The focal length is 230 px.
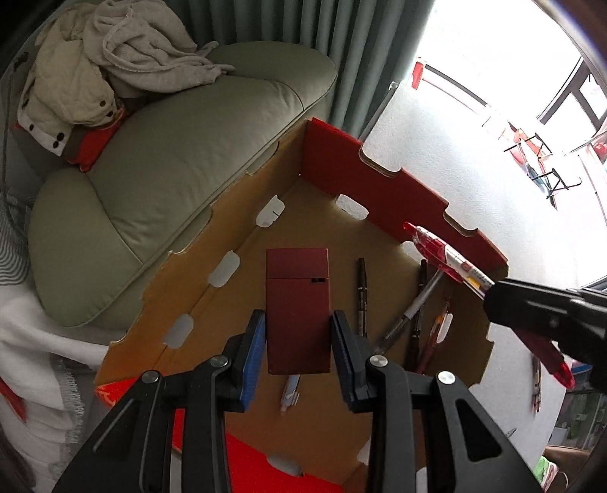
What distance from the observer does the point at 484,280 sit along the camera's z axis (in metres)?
0.084

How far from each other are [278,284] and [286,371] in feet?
0.148

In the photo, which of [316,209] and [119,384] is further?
[316,209]

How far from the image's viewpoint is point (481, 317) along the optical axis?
16.4cm

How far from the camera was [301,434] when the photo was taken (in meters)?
0.175

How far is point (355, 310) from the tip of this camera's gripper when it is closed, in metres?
0.103

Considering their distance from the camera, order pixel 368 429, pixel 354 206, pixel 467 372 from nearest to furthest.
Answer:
pixel 467 372 → pixel 368 429 → pixel 354 206

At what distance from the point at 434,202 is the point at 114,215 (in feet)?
1.588

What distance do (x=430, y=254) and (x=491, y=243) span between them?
4.73 inches

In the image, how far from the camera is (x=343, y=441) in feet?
0.572

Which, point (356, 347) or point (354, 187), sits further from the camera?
point (354, 187)

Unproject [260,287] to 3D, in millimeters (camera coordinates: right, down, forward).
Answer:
(-36, 27, 217)

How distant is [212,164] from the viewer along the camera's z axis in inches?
15.32

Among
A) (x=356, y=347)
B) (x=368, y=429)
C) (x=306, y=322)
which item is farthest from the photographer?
(x=368, y=429)

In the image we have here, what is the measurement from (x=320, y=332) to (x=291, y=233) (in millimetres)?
141

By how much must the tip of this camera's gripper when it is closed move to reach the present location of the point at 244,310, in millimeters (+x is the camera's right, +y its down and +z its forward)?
(-49, 13, 78)

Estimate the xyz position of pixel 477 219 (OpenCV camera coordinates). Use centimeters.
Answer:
(27.7, -6.2, 28.0)

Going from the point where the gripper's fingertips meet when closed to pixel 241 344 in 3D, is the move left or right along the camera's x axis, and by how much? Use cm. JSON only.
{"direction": "left", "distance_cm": 2.3}

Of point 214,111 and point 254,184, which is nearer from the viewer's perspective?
point 254,184

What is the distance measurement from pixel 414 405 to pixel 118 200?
0.501 m

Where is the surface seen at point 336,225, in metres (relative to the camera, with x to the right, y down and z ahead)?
(0.040, -0.035, 0.243)

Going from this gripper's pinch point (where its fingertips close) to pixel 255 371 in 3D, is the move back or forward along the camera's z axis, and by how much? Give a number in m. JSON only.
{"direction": "back", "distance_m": 0.049}

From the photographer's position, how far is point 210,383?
0.211 ft

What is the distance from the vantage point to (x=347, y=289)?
22.3 centimetres

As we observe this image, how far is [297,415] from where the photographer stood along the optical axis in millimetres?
181

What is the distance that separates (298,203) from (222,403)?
21.4cm

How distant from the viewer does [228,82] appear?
43.9cm
